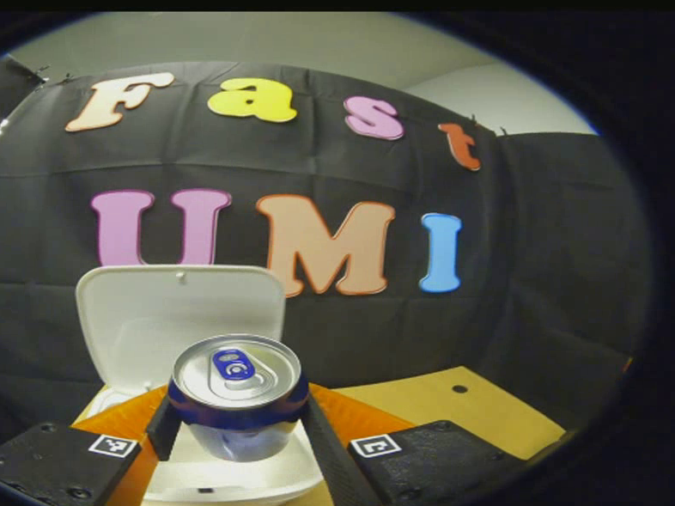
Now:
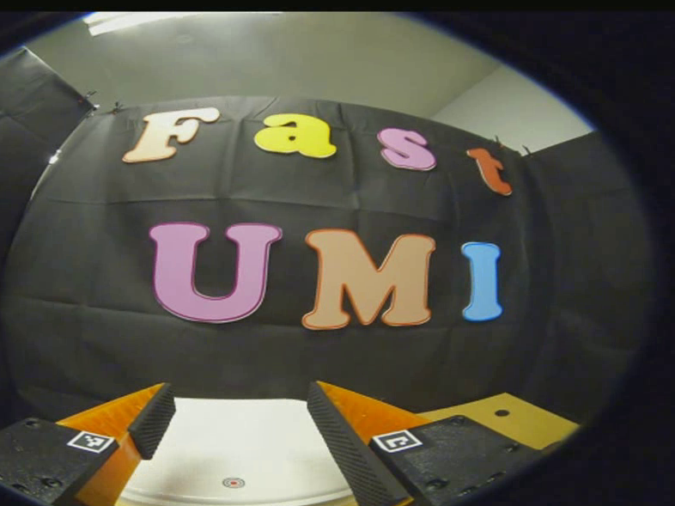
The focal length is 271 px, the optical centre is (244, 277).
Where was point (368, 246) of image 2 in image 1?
[323, 213]
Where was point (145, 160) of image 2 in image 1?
[89, 127]
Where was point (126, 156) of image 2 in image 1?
[69, 125]
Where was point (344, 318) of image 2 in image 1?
[297, 286]
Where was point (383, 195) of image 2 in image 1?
[342, 161]
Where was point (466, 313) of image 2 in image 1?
[423, 284]
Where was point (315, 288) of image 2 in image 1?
[266, 255]
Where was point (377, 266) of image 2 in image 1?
[332, 234]
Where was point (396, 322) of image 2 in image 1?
[351, 291]
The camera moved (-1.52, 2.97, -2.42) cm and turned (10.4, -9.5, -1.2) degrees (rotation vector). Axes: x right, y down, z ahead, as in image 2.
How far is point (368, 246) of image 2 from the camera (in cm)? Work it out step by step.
Same point in image 1: (323, 213)
Lens distortion: too large to triangulate
Estimated depth ≈ 59.5 cm
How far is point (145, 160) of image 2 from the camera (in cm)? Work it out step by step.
Same point in image 1: (89, 127)
Lens distortion: too large to triangulate
Estimated depth ≈ 68.7 cm
